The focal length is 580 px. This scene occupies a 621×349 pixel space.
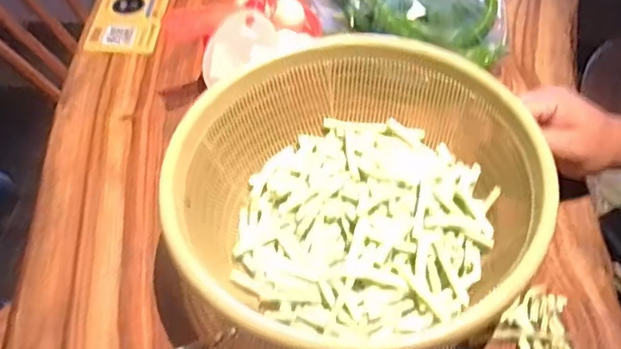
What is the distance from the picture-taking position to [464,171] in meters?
0.572

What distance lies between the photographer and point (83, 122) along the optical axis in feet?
2.277

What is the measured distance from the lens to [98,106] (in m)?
0.714

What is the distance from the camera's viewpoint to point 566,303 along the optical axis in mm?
515

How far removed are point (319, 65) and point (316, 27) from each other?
13.2 cm

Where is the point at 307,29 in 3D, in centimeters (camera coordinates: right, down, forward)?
(-0.3, -17.1, 70.1)

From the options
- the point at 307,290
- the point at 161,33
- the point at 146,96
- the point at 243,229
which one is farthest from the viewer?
the point at 161,33

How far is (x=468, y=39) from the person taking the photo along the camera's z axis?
675mm

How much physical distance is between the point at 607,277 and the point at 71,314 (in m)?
0.510

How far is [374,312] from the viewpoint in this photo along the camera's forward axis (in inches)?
19.05

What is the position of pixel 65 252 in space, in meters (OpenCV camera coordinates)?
(-0.240, 0.078, 0.589)

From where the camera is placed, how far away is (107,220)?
0.616m

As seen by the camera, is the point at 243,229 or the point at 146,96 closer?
the point at 243,229

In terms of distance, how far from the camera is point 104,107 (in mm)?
714

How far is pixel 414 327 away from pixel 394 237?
0.266ft

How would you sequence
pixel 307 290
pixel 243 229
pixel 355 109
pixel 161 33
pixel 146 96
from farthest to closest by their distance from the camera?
pixel 161 33 > pixel 146 96 > pixel 355 109 > pixel 243 229 > pixel 307 290

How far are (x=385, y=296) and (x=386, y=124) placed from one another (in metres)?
0.212

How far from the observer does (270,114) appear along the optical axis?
59.8cm

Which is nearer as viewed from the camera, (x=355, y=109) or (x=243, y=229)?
(x=243, y=229)

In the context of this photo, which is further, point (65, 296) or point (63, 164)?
point (63, 164)

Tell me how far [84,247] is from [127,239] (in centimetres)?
4.1

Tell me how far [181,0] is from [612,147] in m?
0.589

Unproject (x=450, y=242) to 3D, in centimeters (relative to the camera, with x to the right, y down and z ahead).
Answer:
(13.1, 6.3, 53.1)
